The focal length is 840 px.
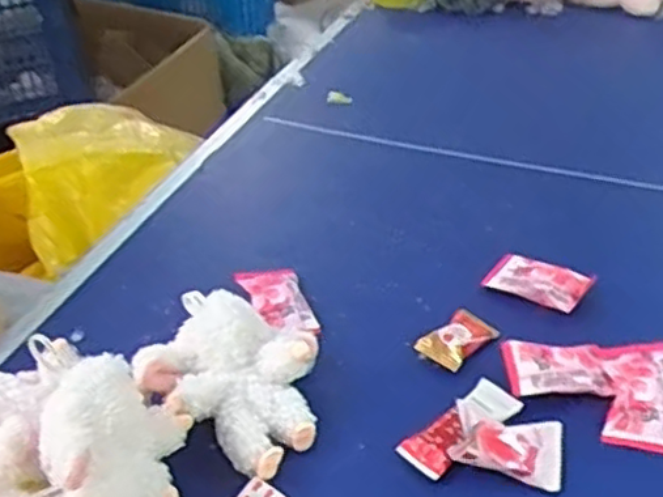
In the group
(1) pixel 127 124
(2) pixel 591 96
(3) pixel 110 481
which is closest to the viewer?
(3) pixel 110 481

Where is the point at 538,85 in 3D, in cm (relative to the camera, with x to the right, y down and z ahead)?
(28.1, -22.2, 113.6)

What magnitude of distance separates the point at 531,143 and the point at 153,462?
754 millimetres

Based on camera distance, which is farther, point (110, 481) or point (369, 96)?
point (369, 96)

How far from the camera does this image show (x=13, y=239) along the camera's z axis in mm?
1160

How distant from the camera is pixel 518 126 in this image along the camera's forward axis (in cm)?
112.0

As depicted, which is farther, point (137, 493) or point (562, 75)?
point (562, 75)

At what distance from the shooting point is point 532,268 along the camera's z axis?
2.278 feet

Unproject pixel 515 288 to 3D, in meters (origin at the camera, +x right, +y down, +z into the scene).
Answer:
(0.152, 0.033, 0.688)

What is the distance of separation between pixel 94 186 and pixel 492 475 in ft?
1.84

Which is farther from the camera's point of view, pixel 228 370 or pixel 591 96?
pixel 591 96

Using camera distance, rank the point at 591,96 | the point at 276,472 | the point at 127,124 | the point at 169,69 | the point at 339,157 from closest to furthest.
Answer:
the point at 276,472 < the point at 339,157 < the point at 127,124 < the point at 591,96 < the point at 169,69

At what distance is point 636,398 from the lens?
572 mm

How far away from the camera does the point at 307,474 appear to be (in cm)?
55.0

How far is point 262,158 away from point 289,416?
1.193 feet

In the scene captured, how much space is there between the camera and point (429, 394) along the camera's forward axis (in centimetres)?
61.4

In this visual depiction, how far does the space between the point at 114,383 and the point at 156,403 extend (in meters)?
0.07

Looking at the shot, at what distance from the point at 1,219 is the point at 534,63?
2.465 feet

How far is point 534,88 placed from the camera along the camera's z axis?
3.729 ft

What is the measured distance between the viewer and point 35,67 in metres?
1.41

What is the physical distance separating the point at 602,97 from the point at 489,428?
2.338 ft

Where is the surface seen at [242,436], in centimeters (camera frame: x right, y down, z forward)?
(-5.9, 12.4, 55.2)

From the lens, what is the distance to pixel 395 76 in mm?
1093
